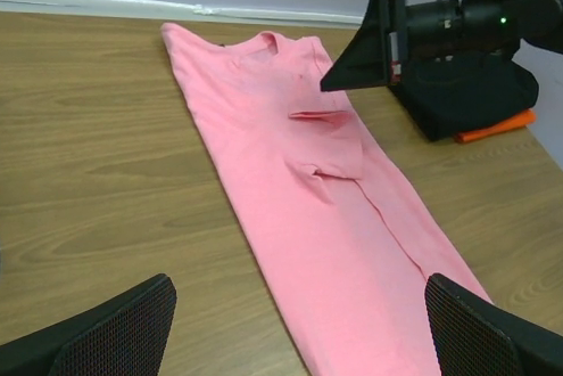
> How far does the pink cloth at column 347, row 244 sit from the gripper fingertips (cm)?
35.0 cm
